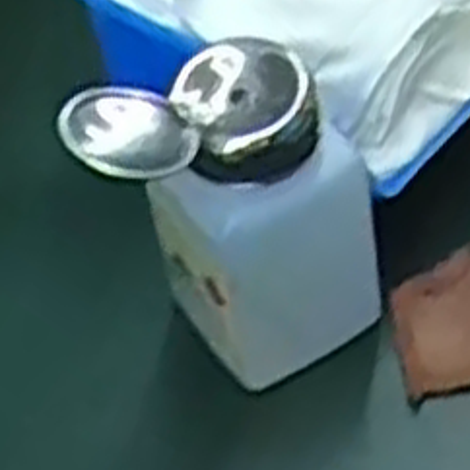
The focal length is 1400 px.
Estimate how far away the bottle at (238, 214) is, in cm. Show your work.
Opposite edges: (91, 87), (296, 373)
Real size ≈ 10.0 cm
Size in pixels = √((296 - 91)² + (373 - 87)²) = 352 px
Depth = focal length · real size / size in pixels = 1400 · 10.0 / 352 = 39.8 cm
